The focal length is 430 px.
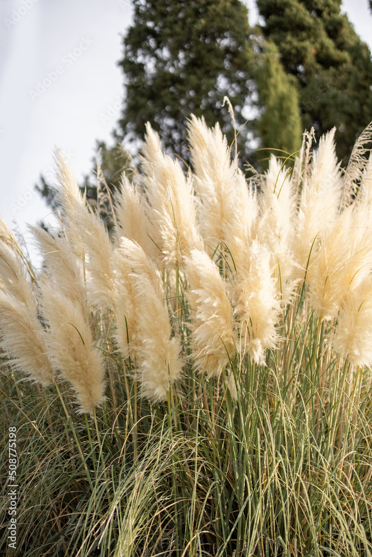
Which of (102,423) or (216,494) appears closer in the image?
(216,494)

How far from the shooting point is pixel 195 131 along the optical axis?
231 centimetres

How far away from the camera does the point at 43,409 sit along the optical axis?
6.89 ft

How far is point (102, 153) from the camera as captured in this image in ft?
36.5

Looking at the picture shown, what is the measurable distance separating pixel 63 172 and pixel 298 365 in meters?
1.54

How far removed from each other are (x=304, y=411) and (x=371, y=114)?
13017 millimetres

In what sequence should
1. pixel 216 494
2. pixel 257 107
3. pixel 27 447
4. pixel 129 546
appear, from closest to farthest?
pixel 129 546 < pixel 216 494 < pixel 27 447 < pixel 257 107

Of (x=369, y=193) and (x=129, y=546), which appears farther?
(x=369, y=193)

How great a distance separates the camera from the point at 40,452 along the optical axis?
195 centimetres

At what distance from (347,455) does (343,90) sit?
50.6ft

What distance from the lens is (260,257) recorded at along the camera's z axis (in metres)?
1.44

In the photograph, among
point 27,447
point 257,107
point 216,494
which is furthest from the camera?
point 257,107

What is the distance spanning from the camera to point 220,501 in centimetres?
154

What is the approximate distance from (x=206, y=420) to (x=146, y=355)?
19.8 inches

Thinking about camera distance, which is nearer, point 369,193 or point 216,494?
point 216,494

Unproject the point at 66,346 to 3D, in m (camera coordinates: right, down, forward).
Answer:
(-0.43, 0.25, 1.57)

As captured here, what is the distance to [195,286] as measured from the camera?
155 cm

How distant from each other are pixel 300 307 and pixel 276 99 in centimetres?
1150

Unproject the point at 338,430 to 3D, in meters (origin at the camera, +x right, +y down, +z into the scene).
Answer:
(0.74, 0.74, 2.10)

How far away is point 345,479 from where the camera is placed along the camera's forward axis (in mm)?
1911

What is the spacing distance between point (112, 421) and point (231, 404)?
2.23 feet

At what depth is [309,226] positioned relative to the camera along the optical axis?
1.86 meters

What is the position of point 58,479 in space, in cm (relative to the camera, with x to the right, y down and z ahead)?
(-55, 87, 186)
